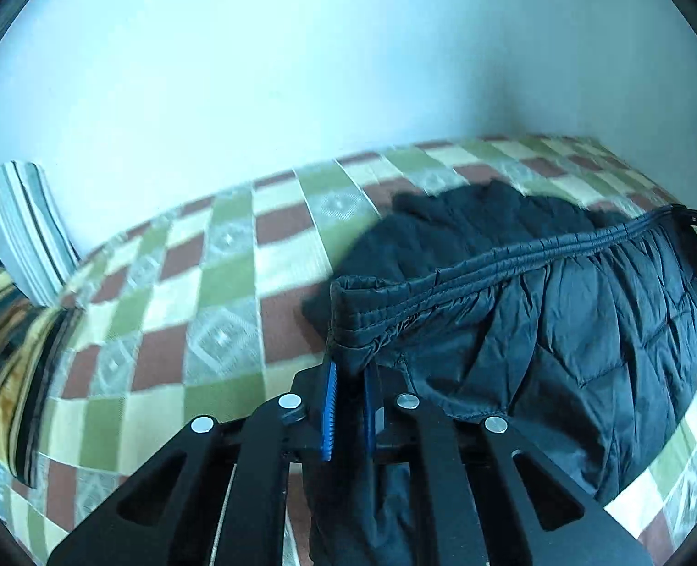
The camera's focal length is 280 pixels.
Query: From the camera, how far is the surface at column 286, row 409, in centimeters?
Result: Its depth is about 7.3 cm.
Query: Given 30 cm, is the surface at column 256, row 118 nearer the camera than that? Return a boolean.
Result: false
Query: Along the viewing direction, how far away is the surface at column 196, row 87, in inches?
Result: 18.3 in from the camera.
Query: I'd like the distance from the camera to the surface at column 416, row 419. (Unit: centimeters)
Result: It's roughly 6.8 cm from the lens.
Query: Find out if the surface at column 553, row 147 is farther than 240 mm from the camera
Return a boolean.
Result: true
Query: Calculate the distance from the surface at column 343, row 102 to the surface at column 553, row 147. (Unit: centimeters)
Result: About 60.7 cm, straight-line.
